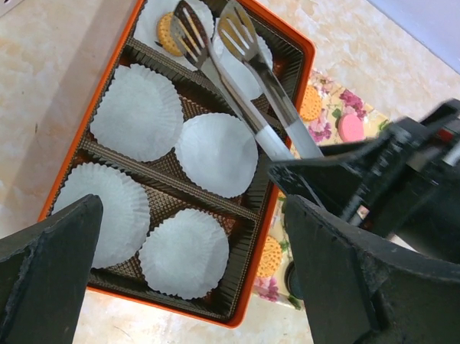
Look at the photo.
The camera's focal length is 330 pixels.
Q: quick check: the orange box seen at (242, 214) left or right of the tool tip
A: Right.
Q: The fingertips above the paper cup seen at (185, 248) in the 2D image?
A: Yes.
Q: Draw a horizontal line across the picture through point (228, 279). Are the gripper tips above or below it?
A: Above.
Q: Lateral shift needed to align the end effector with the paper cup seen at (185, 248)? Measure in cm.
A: 0.7 cm to the left.
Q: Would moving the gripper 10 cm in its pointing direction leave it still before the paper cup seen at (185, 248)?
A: No.
